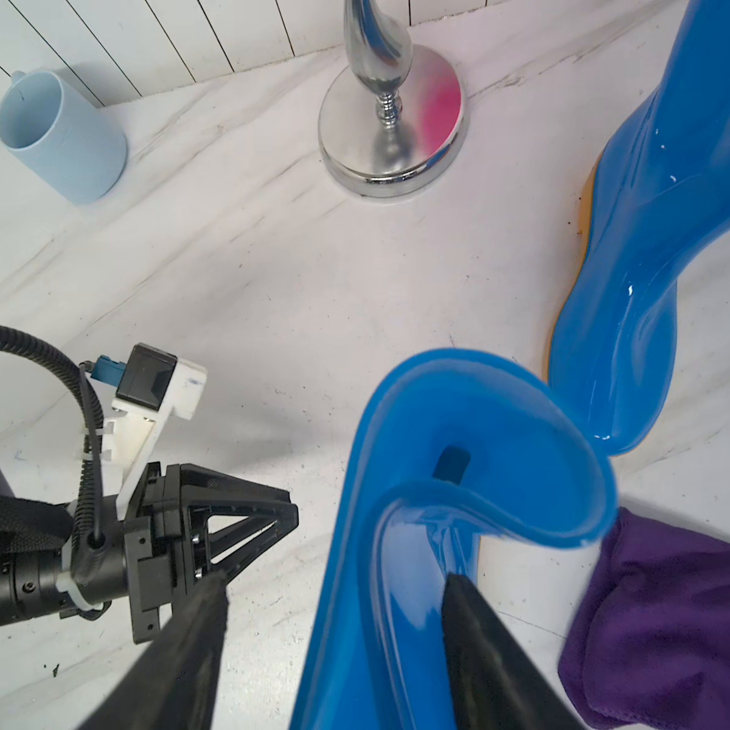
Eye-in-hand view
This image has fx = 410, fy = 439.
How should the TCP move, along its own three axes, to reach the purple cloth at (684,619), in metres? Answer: It's 0.21 m right, 0.16 m down and 0.10 m forward.
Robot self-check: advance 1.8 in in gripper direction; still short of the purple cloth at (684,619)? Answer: yes
